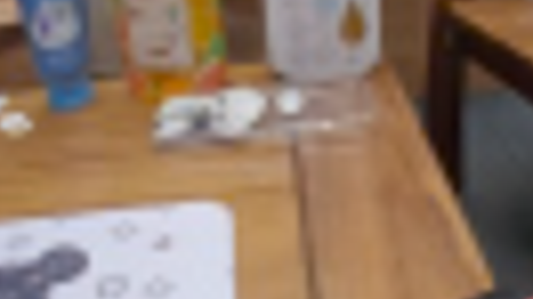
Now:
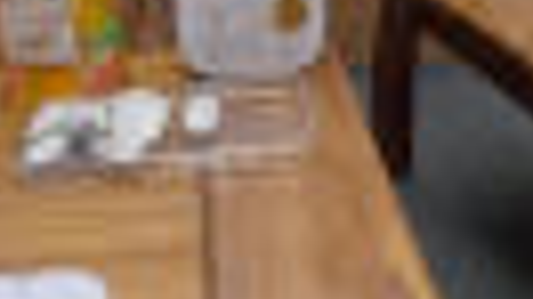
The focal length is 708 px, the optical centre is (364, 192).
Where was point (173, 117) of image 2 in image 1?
[269, 104]
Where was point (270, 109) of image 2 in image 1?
[340, 97]
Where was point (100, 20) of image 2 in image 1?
[208, 36]
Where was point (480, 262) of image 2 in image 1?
[525, 267]
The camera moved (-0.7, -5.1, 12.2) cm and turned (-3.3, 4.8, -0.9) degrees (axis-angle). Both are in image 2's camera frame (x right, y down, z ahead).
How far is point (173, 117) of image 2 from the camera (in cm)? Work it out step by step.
Match in image 1: (269, 104)
Lens distortion: too large to triangulate
Depth by eye ≈ 35.7 cm
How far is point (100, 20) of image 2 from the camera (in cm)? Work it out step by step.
Match in image 1: (208, 36)
Lens distortion: too large to triangulate
Depth by eye ≈ 36.7 cm
